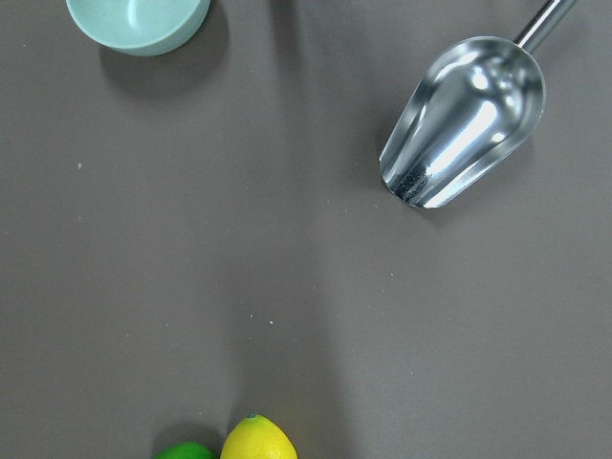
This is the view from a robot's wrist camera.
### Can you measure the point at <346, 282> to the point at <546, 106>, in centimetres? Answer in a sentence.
The segment joining the point at <346, 282> and the point at <546, 106> has a length of 23.4 centimetres.

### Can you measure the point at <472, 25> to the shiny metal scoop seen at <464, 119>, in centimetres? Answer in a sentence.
The segment joining the point at <472, 25> and the shiny metal scoop seen at <464, 119> has a length of 9.9 centimetres.

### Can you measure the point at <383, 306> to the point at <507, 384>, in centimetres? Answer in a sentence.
The segment joining the point at <383, 306> and the point at <507, 384> has a length of 12.2 centimetres.

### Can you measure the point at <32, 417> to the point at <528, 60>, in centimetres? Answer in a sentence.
The segment joining the point at <32, 417> and the point at <528, 60> has a length of 55.2 centimetres.

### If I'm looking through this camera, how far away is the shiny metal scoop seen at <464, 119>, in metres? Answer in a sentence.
The z-distance from the camera to the shiny metal scoop seen at <464, 119> is 0.371 metres.

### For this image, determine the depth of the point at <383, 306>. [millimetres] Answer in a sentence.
The estimated depth of the point at <383, 306> from the camera is 394 millimetres.

